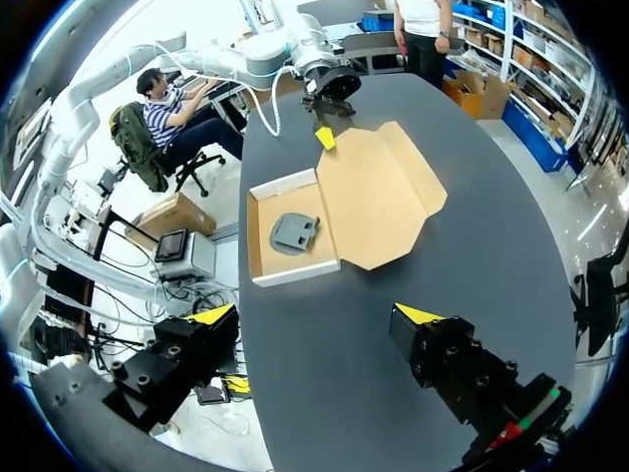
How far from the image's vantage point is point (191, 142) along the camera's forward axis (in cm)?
126.5

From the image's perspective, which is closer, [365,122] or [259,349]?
[259,349]

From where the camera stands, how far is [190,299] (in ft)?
3.503

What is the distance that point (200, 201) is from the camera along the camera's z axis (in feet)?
5.462

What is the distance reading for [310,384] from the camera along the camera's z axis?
0.265 m

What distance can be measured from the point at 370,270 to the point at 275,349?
0.201 m

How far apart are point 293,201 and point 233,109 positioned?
1.563 m

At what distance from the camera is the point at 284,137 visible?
53.2 cm

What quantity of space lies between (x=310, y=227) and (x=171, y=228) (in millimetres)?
1277

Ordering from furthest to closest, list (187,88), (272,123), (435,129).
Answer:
(187,88) → (272,123) → (435,129)

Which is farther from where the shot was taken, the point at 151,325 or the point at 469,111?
the point at 469,111

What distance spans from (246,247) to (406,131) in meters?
0.466

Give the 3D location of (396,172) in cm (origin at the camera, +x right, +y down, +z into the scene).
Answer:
(12.3, -9.6, 28.9)

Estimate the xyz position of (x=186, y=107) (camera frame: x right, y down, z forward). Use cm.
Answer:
(-91.6, -91.9, 108.6)

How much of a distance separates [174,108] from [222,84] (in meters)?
0.512

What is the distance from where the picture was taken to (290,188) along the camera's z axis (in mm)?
433

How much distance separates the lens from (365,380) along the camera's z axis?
9.85 inches

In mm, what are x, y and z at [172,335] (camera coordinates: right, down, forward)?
(-54, 38, 60)

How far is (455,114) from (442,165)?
265mm

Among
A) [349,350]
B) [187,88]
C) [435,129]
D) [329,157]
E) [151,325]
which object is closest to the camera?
[349,350]

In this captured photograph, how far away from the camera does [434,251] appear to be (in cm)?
31.0

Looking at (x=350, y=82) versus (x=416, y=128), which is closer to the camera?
(x=350, y=82)

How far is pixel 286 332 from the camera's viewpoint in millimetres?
311
